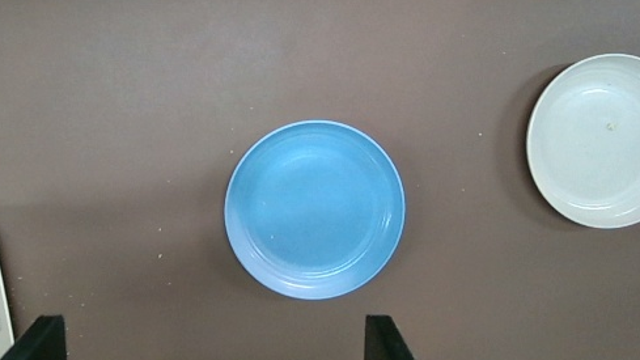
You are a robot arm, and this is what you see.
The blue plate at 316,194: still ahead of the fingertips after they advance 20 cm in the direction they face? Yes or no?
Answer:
Yes.
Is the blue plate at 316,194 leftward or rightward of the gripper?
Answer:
Right.
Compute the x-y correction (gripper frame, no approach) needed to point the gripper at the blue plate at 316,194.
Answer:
8.4 cm to the right, then 4.1 cm down.
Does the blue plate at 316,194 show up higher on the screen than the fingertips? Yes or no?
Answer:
Yes.
